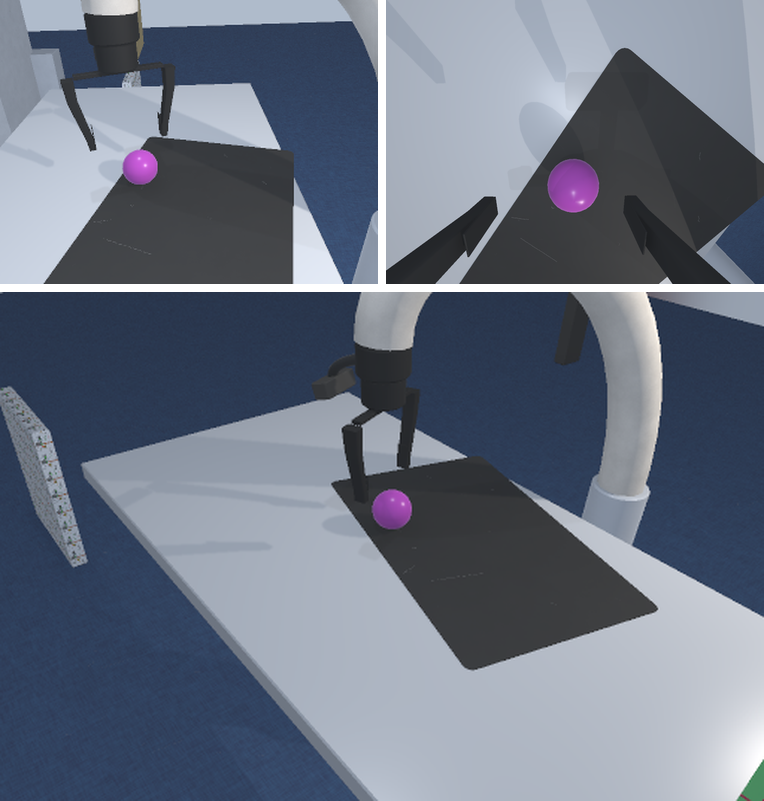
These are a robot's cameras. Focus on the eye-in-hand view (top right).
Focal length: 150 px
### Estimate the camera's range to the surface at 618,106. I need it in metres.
Depth: 0.176 m.

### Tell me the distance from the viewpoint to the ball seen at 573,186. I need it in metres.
The camera is 0.144 m from the ball seen at 573,186.

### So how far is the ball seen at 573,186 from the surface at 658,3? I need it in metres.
Looks like 0.193 m.

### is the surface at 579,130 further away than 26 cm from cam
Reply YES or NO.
NO

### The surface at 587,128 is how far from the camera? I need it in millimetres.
The camera is 182 mm from the surface at 587,128.

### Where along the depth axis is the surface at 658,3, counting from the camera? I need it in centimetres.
About 14.9 cm from the camera.

